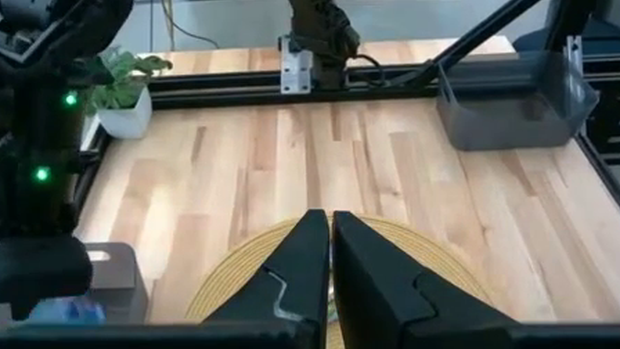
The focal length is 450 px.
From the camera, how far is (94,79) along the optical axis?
0.329 metres

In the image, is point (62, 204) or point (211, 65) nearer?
point (62, 204)

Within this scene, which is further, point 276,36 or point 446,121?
point 276,36

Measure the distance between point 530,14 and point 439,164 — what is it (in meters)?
0.333

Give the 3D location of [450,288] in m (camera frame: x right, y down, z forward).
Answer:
(0.021, 0.017, 0.070)

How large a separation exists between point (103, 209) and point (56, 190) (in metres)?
0.310

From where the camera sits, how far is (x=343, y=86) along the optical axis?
761mm

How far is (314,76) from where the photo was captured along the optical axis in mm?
764

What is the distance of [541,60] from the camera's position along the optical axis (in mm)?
726

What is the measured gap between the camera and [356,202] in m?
0.613

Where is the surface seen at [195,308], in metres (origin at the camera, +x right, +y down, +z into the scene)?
(-0.131, 0.152, 0.514)

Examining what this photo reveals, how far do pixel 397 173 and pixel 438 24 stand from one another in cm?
197.0

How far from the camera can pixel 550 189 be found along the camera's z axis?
24.61 inches

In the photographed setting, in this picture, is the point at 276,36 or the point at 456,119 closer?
the point at 456,119

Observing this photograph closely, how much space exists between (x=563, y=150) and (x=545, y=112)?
8.3 centimetres

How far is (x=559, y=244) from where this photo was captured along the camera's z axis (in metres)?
0.566

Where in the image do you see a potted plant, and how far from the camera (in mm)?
[125, 85], 634 mm

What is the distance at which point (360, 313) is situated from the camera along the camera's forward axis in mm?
78
